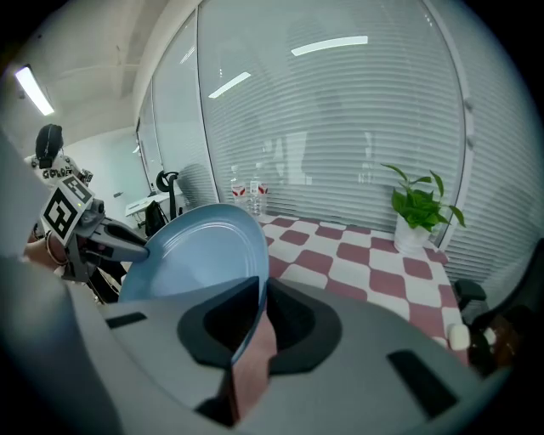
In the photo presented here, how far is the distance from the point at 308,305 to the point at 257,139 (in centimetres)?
57.0

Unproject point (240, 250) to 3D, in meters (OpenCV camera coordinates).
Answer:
(-0.033, 0.044, 0.158)

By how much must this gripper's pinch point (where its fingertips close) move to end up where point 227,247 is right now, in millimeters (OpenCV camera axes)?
(-48, -9, 63)

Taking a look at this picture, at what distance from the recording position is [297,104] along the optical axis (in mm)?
350

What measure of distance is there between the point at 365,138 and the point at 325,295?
17.39 inches

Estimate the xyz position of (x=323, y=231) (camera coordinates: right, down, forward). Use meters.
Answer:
(0.187, 0.053, 0.403)

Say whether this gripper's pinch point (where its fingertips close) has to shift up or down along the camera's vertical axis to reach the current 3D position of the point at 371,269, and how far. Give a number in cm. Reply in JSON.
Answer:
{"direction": "down", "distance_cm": 7.0}

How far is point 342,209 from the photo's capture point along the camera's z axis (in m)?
0.43

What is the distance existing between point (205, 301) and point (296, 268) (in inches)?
9.98

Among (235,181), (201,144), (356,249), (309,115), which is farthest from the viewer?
(201,144)

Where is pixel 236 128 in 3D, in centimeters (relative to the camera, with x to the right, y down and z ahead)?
(-13.9, -40.2, 51.8)

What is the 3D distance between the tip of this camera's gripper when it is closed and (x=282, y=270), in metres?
0.20

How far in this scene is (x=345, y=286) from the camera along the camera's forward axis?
0.21 m

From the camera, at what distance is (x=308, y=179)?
0.46 meters

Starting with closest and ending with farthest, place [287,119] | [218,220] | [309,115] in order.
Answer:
[218,220], [309,115], [287,119]

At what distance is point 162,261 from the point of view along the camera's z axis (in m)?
0.18

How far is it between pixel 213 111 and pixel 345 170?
0.69m

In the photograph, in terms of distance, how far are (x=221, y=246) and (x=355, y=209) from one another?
444mm

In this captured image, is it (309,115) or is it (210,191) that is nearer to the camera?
(309,115)

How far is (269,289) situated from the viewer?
0.09 meters

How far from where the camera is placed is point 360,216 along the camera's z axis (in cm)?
39.6

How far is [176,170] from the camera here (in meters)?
1.05

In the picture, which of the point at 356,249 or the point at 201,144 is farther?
the point at 201,144

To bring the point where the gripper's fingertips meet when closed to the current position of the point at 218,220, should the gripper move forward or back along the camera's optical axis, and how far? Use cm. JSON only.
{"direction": "forward", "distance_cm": 9.2}

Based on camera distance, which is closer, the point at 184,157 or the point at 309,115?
the point at 309,115

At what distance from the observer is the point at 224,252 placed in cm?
16.7

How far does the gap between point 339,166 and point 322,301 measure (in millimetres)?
430
